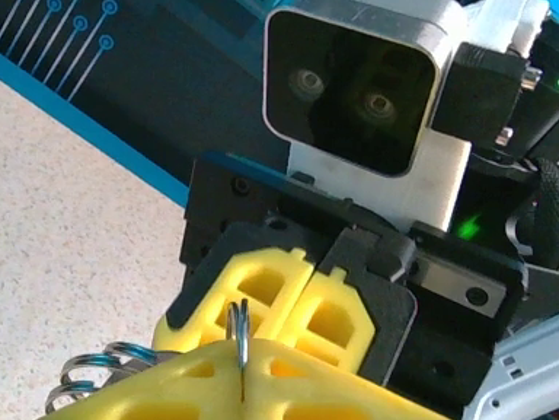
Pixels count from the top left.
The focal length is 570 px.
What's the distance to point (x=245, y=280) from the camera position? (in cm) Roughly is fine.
Approx. 14 cm
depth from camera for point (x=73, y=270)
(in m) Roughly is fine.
Approx. 0.51 m
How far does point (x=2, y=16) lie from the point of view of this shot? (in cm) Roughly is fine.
Approx. 64 cm
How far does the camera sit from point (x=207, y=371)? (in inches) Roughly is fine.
Approx. 3 in
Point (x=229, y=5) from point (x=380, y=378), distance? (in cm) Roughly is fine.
Approx. 56 cm
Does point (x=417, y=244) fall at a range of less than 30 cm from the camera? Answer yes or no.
Yes
